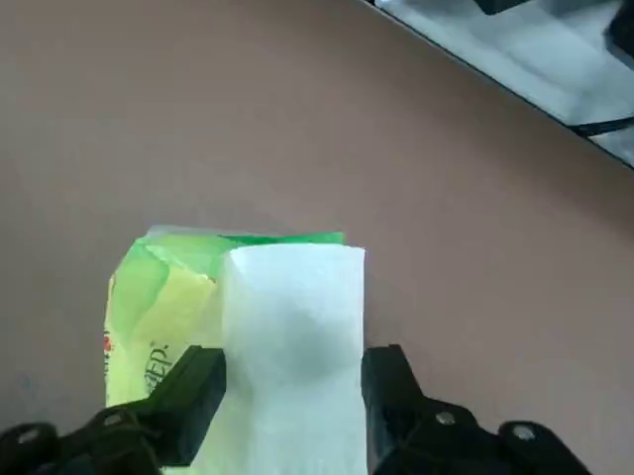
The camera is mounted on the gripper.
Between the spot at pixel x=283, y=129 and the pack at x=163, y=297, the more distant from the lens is the spot at pixel x=283, y=129.
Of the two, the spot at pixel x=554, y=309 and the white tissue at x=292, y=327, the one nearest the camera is the white tissue at x=292, y=327.
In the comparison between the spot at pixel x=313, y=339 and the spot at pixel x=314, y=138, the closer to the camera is the spot at pixel x=313, y=339.
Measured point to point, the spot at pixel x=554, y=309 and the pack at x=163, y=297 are 22.0 centimetres apart.
